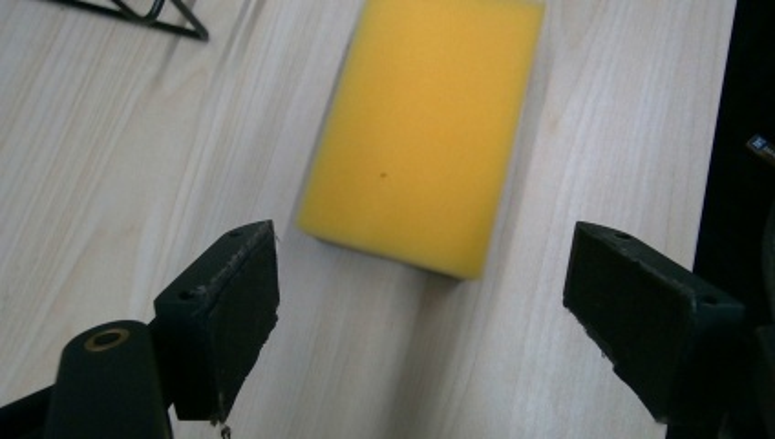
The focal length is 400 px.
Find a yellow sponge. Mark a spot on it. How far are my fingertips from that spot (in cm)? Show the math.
Where the fingertips would meet: pixel (421, 246), depth ≈ 11.4 cm
Yellow sponge: pixel (408, 174), depth ≈ 14.5 cm
Forward = object depth - fingertip depth = 14.5 - 11.4 = 3.1 cm
Right of the fingertips ≈ -0.2 cm
Down from the fingertips ≈ -2.4 cm
Distance = sqrt(forward^2 + right^2 + down^2) = sqrt(3.1^2 + (-0.2)^2 + (-2.4)^2) = 3.9 cm
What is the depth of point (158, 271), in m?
0.180
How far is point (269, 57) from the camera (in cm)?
19.4
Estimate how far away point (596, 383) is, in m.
0.163
